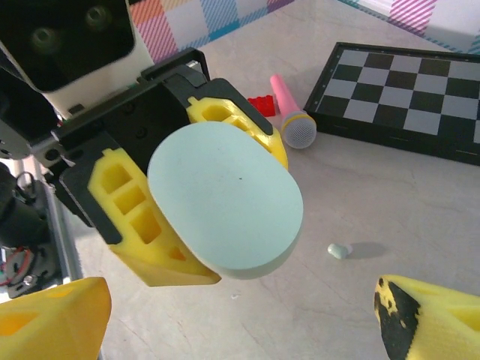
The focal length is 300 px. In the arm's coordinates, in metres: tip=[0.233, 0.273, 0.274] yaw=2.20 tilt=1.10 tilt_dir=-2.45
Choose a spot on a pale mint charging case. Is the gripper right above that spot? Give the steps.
Pale mint charging case: pixel (225, 199)
Where the gripper would land: (241, 292)
Error right in the picture: about -0.001 m
Error up in the picture: about 0.022 m
Picture right, in the arm's axes = (cos(yaw), sin(yaw)) = (cos(2.20), sin(2.20)) = (-0.589, 0.808)
Picture up, in the arm's axes = (-sin(yaw), cos(yaw)) = (-0.808, -0.589)
Move = error right * picture right + error up * picture up = -0.001 * (-0.589, 0.808) + 0.022 * (-0.808, -0.589) = (-0.017, -0.014) m
Goal = tip + move = (0.233, 0.273) + (-0.017, -0.014) = (0.216, 0.259) m
Distance to move = sqrt((-0.017)^2 + (-0.014)^2) = 0.022 m
Lined up (within 0.02 m)? 0.022 >= 0.02, so no
